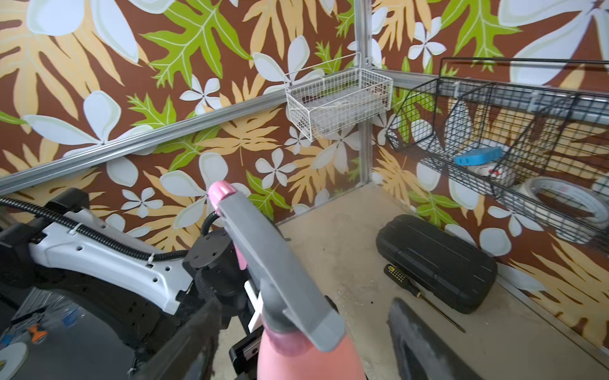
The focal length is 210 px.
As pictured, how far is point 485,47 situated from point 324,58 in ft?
1.282

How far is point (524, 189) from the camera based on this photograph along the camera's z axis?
12.01 inches

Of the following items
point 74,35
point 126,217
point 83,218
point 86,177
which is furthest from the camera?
point 126,217

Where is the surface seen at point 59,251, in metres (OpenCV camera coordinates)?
(-0.299, 0.071, 0.261)

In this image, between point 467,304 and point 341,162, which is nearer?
point 467,304

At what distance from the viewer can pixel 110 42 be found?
44.9cm

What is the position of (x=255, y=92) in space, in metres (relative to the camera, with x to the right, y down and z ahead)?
(-0.137, -0.259, 0.610)

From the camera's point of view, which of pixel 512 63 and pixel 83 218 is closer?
pixel 83 218

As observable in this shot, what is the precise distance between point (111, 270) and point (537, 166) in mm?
672

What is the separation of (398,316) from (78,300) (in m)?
0.474

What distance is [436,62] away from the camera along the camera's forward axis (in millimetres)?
487

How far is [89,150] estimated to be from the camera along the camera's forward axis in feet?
1.682

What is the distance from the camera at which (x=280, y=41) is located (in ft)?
1.902

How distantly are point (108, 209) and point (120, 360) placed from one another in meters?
0.363

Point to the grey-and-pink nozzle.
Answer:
(279,272)

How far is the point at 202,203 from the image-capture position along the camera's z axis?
2.288ft

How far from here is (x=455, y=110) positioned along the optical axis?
48.2cm

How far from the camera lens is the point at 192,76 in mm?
534
